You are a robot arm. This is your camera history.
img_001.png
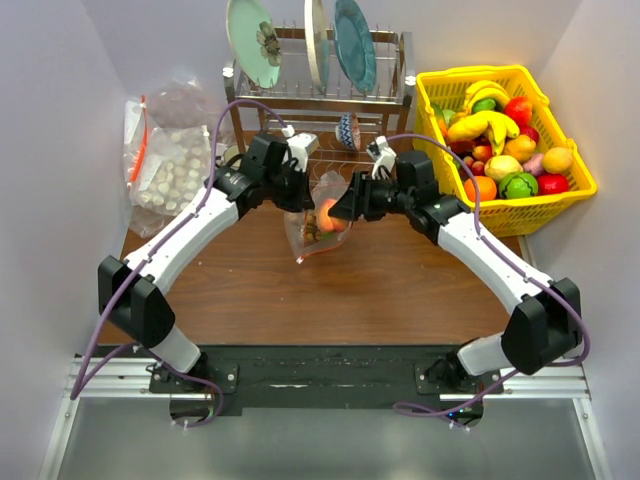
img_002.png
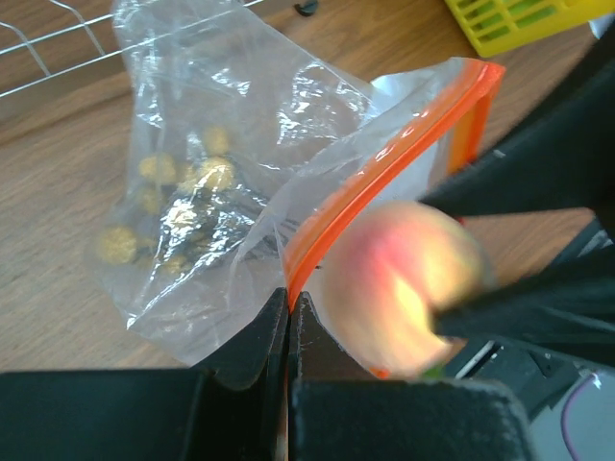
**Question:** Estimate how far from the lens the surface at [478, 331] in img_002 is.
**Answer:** 13.6 centimetres

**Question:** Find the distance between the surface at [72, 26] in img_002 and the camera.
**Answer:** 29.7 centimetres

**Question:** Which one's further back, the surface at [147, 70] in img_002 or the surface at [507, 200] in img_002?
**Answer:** The surface at [147, 70] in img_002

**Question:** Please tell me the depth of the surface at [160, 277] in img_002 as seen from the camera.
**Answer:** 31.2 centimetres

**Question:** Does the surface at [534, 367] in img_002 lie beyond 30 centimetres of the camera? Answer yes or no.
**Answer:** Yes

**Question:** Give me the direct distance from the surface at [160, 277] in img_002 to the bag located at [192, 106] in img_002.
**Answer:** 15.0 centimetres

